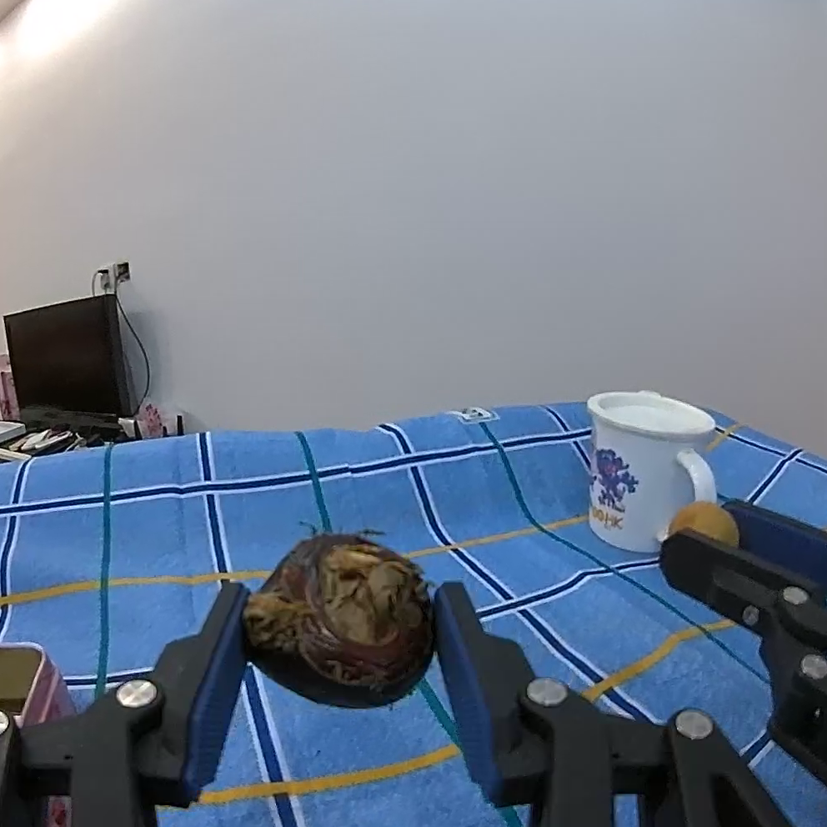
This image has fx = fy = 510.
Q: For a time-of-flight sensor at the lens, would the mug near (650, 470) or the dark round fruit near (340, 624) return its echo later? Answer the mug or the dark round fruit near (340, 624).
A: the mug
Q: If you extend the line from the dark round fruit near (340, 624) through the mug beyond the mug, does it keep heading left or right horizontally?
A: right
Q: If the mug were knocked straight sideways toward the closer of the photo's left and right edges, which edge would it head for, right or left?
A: right
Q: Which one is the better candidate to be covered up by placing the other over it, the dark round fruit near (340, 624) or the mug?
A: the dark round fruit
